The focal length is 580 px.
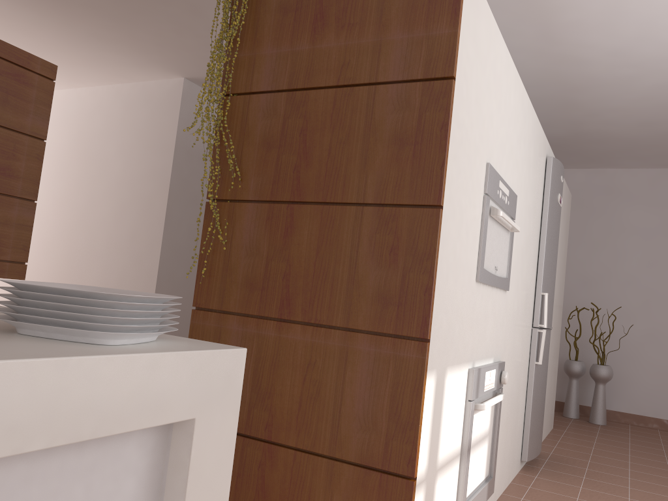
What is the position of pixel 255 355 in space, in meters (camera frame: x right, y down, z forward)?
(-0.27, 0.36, 1.97)

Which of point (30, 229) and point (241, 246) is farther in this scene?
point (30, 229)

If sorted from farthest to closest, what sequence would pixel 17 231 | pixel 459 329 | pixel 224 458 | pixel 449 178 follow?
pixel 17 231 > pixel 459 329 > pixel 449 178 > pixel 224 458

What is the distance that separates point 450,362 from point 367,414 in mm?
356

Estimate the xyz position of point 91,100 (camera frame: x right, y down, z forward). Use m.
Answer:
(-2.13, -1.32, 5.10)

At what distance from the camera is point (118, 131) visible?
4.89 m

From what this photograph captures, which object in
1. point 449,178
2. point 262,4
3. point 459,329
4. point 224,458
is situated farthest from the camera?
point 262,4

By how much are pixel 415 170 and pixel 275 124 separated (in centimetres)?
56

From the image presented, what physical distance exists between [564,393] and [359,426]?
4732mm

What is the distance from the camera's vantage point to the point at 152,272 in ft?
14.8

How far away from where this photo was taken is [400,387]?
1.72m

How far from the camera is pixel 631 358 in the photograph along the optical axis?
560 cm

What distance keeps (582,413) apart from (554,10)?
4.16 meters

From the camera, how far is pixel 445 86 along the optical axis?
177 centimetres

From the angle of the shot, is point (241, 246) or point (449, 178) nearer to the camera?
point (449, 178)

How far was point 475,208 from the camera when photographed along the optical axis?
2102mm

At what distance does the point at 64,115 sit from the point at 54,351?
17.1ft

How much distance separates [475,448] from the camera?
7.55 ft

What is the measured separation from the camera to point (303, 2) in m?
2.05

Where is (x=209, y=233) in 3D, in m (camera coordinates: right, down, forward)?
(-0.44, -0.06, 2.05)

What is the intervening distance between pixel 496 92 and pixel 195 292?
4.58 feet

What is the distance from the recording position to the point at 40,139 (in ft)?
10.4

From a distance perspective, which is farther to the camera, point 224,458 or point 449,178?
point 449,178
